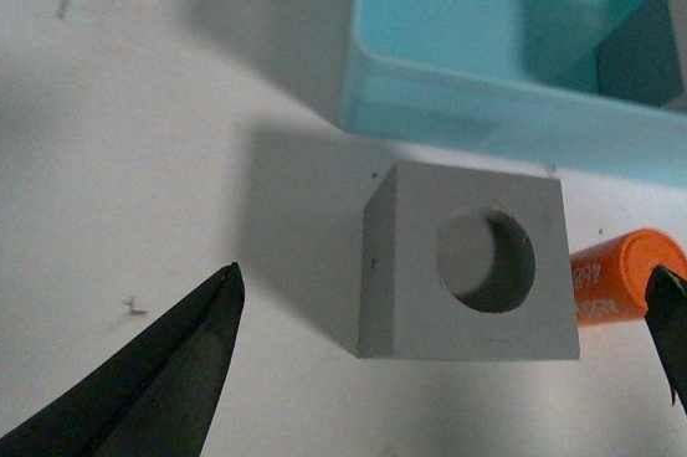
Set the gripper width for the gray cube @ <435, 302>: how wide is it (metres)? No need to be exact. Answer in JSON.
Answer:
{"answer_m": 0.11}
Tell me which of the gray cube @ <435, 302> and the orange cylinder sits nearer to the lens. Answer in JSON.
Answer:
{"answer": "gray cube"}
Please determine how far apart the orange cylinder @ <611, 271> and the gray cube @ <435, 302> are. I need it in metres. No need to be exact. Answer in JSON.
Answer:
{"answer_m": 0.10}
